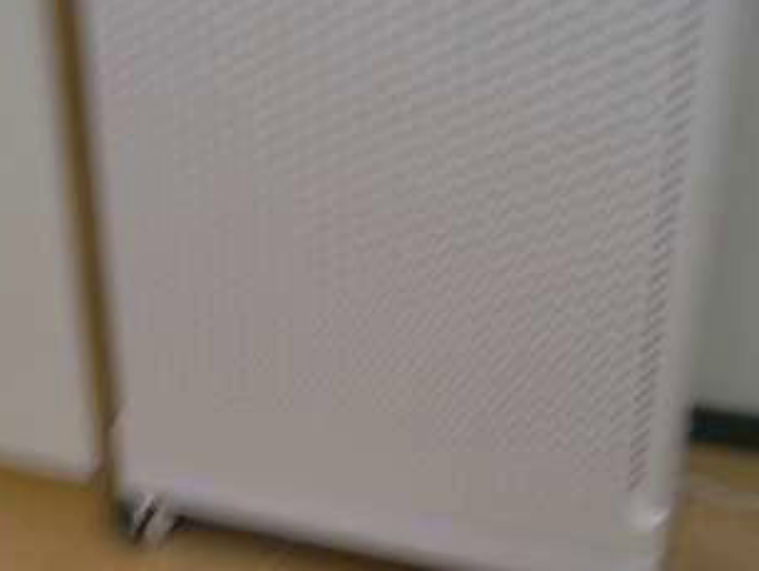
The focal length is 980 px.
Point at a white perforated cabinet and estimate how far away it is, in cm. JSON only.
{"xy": [395, 150], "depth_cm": 74.1}
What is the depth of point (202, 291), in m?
0.845
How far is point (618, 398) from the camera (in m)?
0.750
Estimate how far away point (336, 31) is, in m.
0.721
